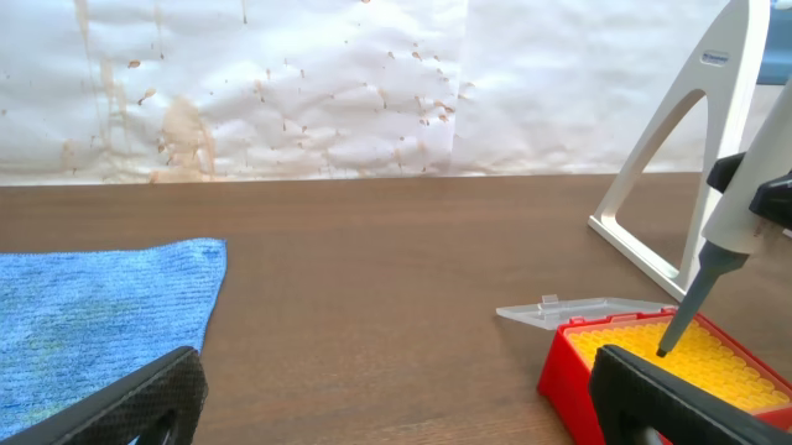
| TCP approach distance the pipette @ (733,204) | 0.131 meters |
| TCP approach distance the cloth @ (100,314) | 0.176 meters |
| TCP approach distance the tip box @ (582,364) | 0.127 meters |
| the tip box @ (582,364) left or right of hand | right |
